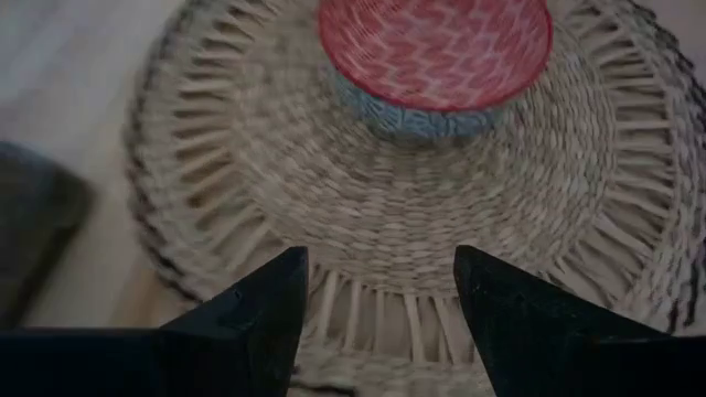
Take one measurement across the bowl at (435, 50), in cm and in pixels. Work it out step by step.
Actual span ≈ 9.9 cm
Edges: (335, 68), (542, 68)
Apparent span = 542 − 335 = 207 px
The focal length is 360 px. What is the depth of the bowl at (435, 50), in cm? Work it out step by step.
Distance = focal length × actual span / apparent span = 360 × 9.9 / 207 = 17.2 cm
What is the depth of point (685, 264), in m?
0.19
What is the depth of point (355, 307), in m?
0.18
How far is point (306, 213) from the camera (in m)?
0.20
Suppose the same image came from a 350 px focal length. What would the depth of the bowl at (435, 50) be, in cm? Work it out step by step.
Distance = focal length × actual span / apparent span = 350 × 9.9 / 207 = 16.7 cm
